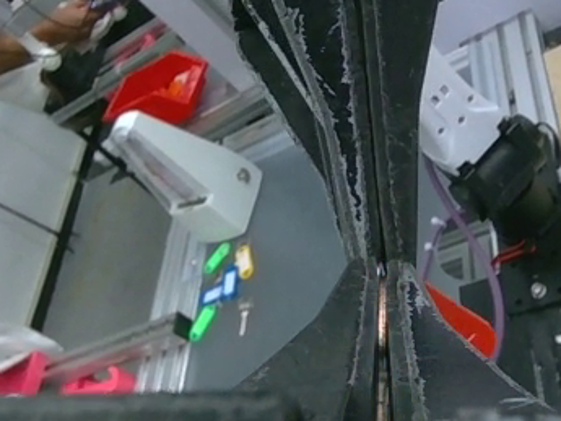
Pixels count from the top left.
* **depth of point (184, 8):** 109.9 centimetres
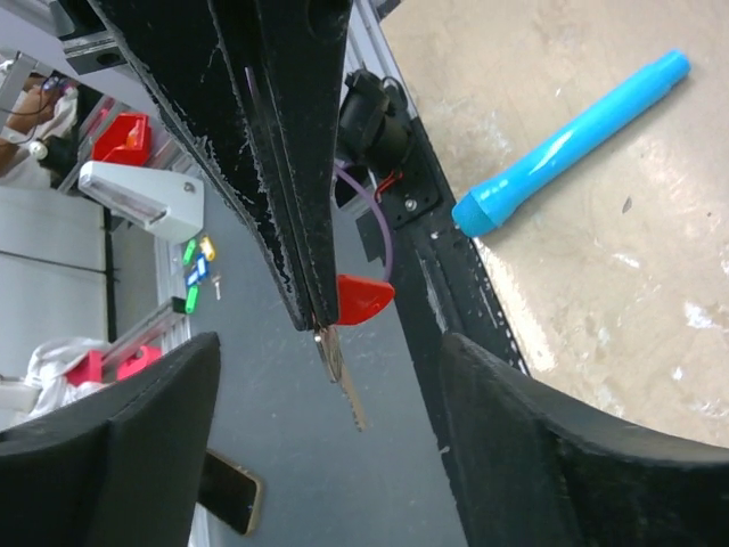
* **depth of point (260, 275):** 74.3 centimetres
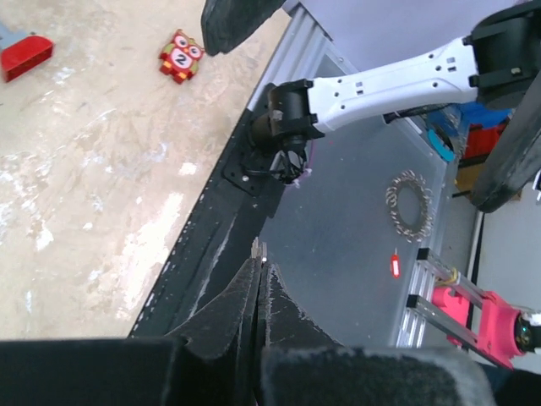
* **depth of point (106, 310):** 45.1 centimetres
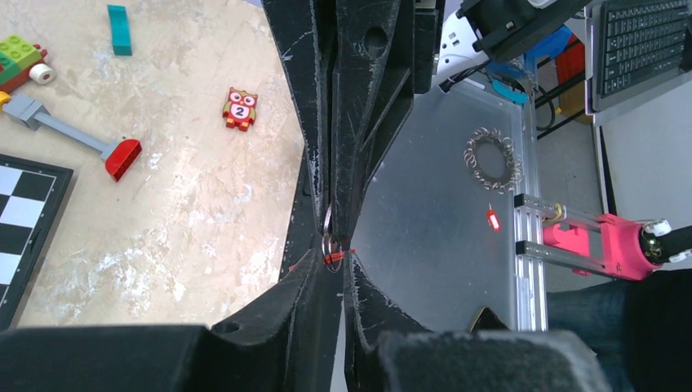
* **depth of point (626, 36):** 51.1 centimetres
